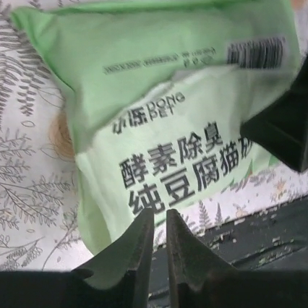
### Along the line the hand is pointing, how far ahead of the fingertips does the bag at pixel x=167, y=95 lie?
Around 12.3 centimeters

